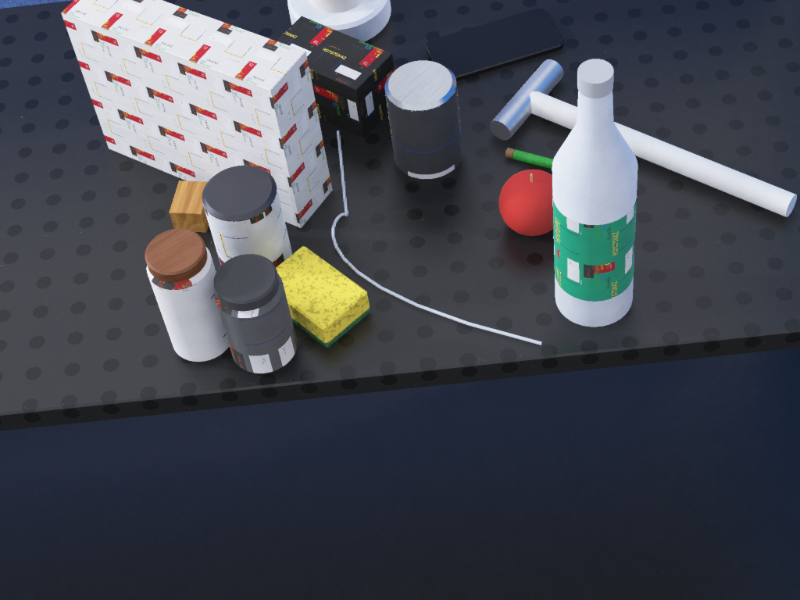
* **spatial distance the sponge at <321, 297> to the spot at <23, 70>:** 0.55 m.
* **the jar at <255, 313> distance from the box at <201, 96>:** 0.25 m.
* **camera range to the box at <201, 96>:** 1.50 m.
* **farther item, the spot at <538, 487> vs the jar at <255, 313>:** The spot at <538, 487>.
* **the sponge at <321, 297> depth (from camera):** 1.48 m.
